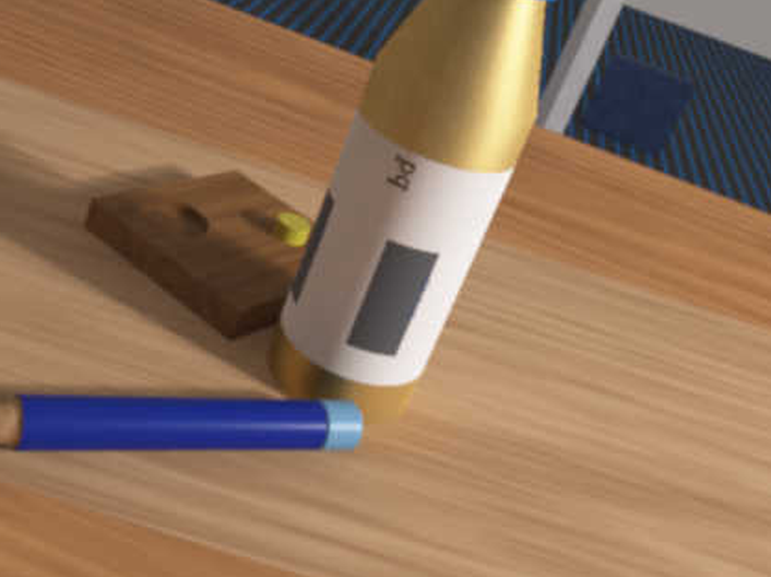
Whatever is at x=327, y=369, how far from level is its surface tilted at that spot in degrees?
89
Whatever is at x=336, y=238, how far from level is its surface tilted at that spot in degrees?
90
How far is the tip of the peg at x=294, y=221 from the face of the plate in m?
0.006
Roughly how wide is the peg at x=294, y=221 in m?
0.012
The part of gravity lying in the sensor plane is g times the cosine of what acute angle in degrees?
27
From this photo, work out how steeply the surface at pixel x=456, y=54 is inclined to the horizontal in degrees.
71
